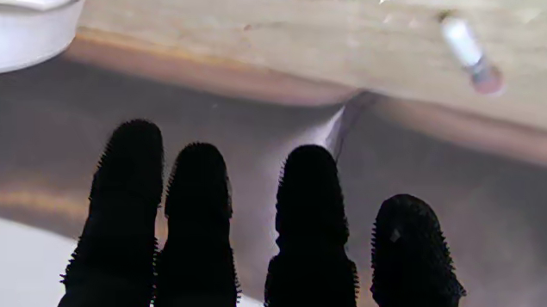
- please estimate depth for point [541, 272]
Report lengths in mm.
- The camera sees point [541, 272] at a depth of 457 millimeters.
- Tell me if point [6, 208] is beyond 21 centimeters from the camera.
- yes
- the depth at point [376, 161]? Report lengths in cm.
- The range from the camera to point [376, 161] is 47.3 centimeters.
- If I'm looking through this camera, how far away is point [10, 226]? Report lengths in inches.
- The distance between the lens and point [10, 226] is 18.1 inches.
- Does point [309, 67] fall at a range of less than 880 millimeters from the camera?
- yes
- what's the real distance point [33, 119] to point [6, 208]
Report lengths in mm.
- Point [33, 119] and point [6, 208] are 98 millimeters apart.
